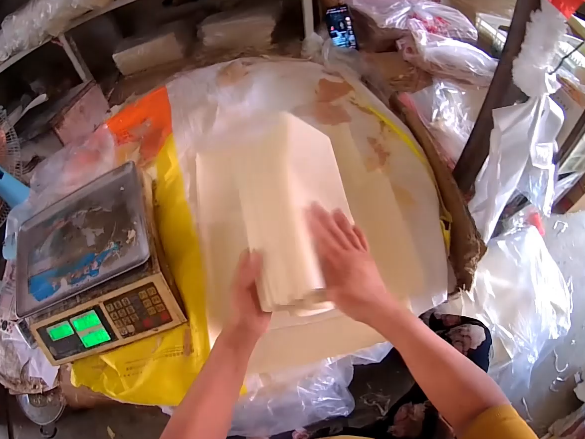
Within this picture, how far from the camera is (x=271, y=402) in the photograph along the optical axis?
0.425m

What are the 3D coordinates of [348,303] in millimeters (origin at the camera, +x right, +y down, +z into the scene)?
(60, 88, 312)

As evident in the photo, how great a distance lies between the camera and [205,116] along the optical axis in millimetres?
676

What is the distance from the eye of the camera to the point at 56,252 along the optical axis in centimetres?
45.8

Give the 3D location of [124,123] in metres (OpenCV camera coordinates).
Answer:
(-0.483, -0.281, 0.761)

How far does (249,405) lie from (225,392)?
0.385 feet

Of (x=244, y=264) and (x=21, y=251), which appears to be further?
(x=21, y=251)

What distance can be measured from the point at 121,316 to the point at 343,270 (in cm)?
37.7

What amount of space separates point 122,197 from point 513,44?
677mm

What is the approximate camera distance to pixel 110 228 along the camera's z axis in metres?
0.475

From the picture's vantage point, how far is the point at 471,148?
0.477 meters

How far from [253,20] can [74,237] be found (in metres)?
0.890

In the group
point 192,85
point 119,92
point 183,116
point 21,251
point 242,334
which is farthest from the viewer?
point 119,92

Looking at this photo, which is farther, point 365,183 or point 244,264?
point 365,183

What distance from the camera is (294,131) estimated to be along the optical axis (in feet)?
1.339

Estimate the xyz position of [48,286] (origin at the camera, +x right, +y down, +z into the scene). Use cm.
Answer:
(-44.8, 12.1, 42.2)

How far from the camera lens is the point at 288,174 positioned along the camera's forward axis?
37.9 centimetres

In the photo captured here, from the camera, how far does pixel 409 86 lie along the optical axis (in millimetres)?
699

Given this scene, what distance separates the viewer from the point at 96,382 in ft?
1.385

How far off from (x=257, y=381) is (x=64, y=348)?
37.5cm

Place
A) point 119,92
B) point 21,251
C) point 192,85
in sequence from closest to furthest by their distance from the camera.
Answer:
point 21,251, point 192,85, point 119,92

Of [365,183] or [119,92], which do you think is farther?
[119,92]

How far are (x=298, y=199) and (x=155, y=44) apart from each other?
938mm
